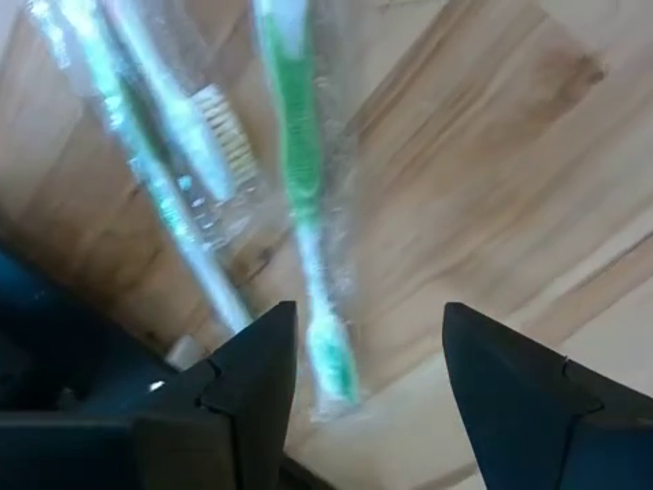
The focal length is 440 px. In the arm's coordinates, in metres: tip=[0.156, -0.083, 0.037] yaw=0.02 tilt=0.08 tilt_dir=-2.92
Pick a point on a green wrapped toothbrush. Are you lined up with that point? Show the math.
Green wrapped toothbrush: at (312, 259)
Where the gripper would land: (366, 254)
Gap right in the picture ≈ -0.019 m
Gap up in the picture ≈ -0.003 m
Picture right, in the arm's axes = (cos(yaw), sin(yaw)) = (cos(0.02), sin(0.02)) = (1.000, 0.020)
Picture up, in the arm's axes = (-sin(yaw), cos(yaw)) = (-0.020, 1.000)
Move = gap right × picture right + gap up × picture up = -0.019 × (1.000, 0.020) + (-0.003) × (-0.020, 1.000) = (-0.019, -0.003) m
Target = tip + move = (0.156, -0.083) + (-0.019, -0.003) = (0.137, -0.086) m
Length of the move = √((-0.019)² + (-0.003)²) = 0.019 m
Lined up (within 0.02 m)? 0.019 < 0.02, so yes
